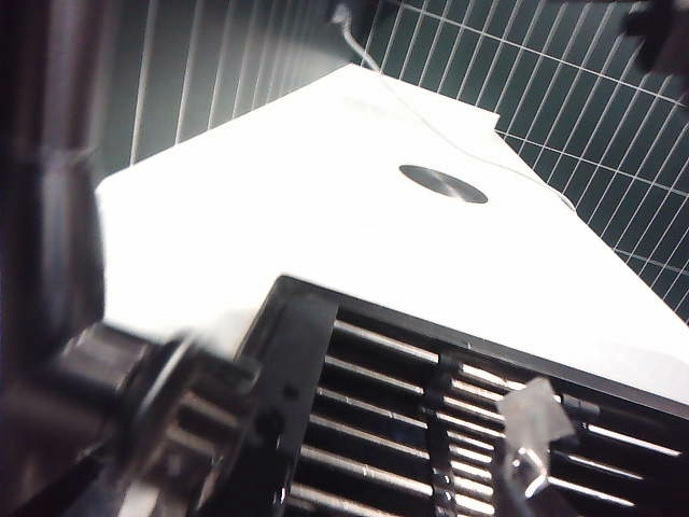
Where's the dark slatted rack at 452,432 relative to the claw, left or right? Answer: right
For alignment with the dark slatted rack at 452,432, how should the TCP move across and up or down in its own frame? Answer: right: 8.6 centimetres, down: 23.0 centimetres
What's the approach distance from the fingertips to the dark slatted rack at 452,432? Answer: 21.1 centimetres
